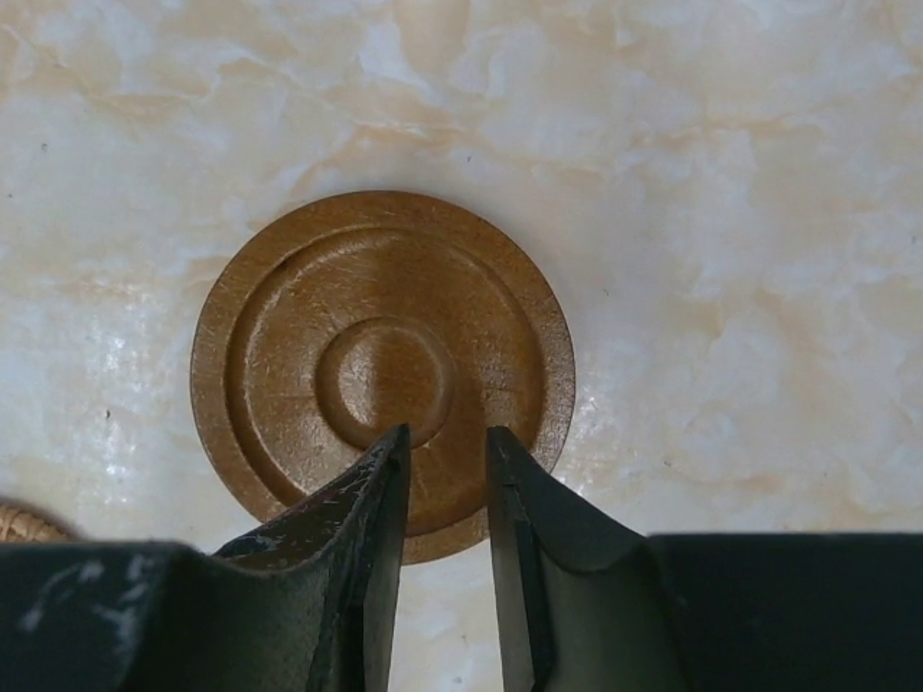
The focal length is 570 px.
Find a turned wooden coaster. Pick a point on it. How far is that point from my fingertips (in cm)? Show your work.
Where the fingertips would meet: at (447, 427), depth: about 14.9 cm
Turned wooden coaster: at (377, 310), depth: about 16.0 cm
Forward = object depth - fingertip depth = 16.0 - 14.9 = 1.1 cm
Right of the fingertips: about -2.0 cm
Down from the fingertips: about -3.1 cm
Total distance = sqrt(forward^2 + right^2 + down^2) = sqrt(1.1^2 + (-2.0)^2 + (-3.1)^2) = 3.8 cm
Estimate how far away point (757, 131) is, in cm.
16.2
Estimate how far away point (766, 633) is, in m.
0.031
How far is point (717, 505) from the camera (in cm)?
18.2
